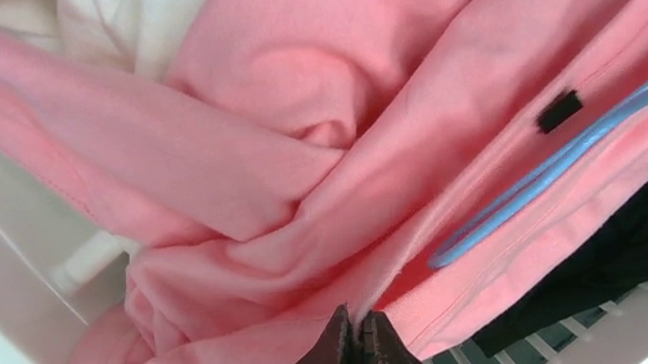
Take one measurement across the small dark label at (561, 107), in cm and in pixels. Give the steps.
True size ≈ 1.7 cm
Opposite edges: (537, 126), (576, 96)
Size in pixels = √((576 - 537)² + (126 - 96)²) = 49 px
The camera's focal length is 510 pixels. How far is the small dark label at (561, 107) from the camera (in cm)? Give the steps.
Depth = focal length · true size / size in pixels = 510 · 1.7 / 49 = 17.7 cm
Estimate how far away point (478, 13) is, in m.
0.163
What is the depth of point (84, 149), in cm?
14.5
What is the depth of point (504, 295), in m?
0.233
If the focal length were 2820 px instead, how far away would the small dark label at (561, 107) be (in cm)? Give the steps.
Depth = focal length · true size / size in pixels = 2820 · 1.7 / 49 = 97.8 cm
